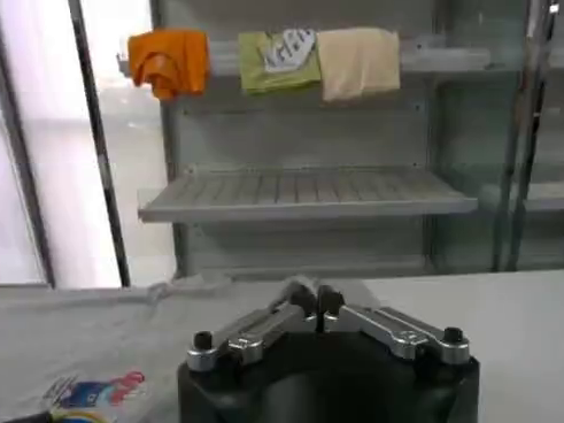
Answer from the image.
Pixel (553,181) and pixel (502,54) differ in depth, and the closer of them is pixel (502,54).
The camera is separated from pixel (45,248) by 1.750 m.
In this image, the depth of pixel (78,115) is roughly 1.571 m.
Of pixel (6,260) and pixel (168,339), the one in front from the camera's view is pixel (168,339).
From where the picture was taken, pixel (443,323) is about 0.382 m away.
